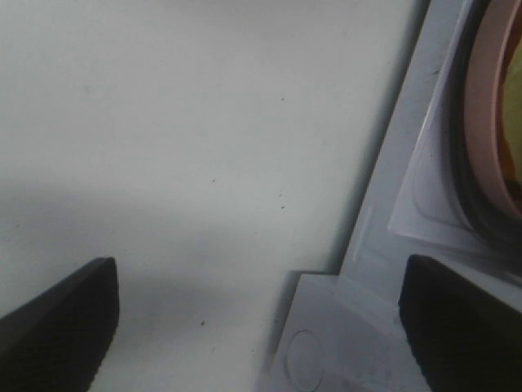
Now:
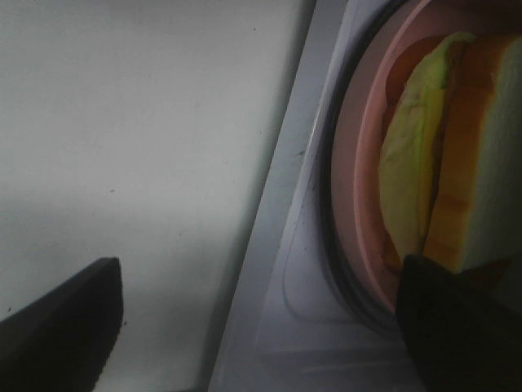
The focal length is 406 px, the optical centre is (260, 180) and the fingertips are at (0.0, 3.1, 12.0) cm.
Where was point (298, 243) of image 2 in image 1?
[427, 150]
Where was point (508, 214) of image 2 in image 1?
out of view
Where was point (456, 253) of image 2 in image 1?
out of view
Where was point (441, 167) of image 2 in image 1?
out of view
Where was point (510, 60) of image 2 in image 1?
out of view
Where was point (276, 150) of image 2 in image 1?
[407, 75]
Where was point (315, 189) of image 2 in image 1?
[443, 105]
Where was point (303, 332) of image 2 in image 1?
[424, 226]
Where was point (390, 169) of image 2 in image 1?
[514, 86]
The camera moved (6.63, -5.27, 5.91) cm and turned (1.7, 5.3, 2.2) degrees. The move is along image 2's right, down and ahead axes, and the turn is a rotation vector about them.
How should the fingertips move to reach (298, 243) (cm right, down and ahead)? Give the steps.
In image 1: (427, 150)
Lens distortion: small
Corrected for the turn = (427, 150) rotated by (-1.7, -5.3, -2.2) degrees = (383, 157)
Disparity in y = 157 − 243 = -86 px
Pixels from centre = 157 − 180 = -23 px
Depth = (focal length × move down − pixels from centre × move ahead) ÷ disparity = (406 × (-5.27) − (-23) × 5.91) ÷ (-86) = (-2139.62 − (-135.93)) ÷ (-86) = -2003.69 ÷ (-86) = 23.3 cm
Right of the camera = (x − centre x) × depth ÷ focal length = (298 − 260) × 23.3 ÷ 406 = 2.2 cm
Down from the camera = (y − centre y) × depth ÷ focal length = (243 − 180) × 23.3 ÷ 406 = 3.6 cm
Offset = (right, down, depth) − fingertips = (2.2, 3.6, 23.3) − (0.0, 3.1, 12.0) = (2.2, 0.5, 11.3) cm
Between the fingers? no
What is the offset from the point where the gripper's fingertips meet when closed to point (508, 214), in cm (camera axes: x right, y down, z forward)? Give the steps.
In image 1: out of view, so can't triangulate
Depth by eye ≈ 25.3 cm
Right of the camera ≈ 15.2 cm
Down from the camera ≈ 2.1 cm
Offset = (right, down, depth) − fingertips = (15.2, 2.1, 25.3) − (0.0, 3.1, 12.0) = (15.2, -1.0, 13.3) cm
Between the fingers? no
